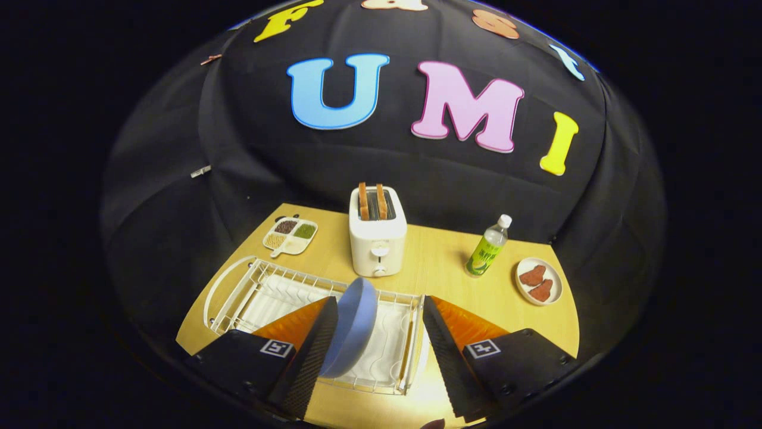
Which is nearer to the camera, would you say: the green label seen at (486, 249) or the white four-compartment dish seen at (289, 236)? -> The green label, I think.
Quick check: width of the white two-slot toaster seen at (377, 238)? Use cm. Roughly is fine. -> About 12 cm across.
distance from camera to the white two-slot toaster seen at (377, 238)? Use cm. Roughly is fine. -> Looks like 39 cm.
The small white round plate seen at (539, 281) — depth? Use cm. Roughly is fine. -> The camera is 43 cm from the small white round plate seen at (539, 281).
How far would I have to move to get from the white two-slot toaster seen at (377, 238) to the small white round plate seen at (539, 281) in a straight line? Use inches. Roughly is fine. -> Around 20 in, point to point.
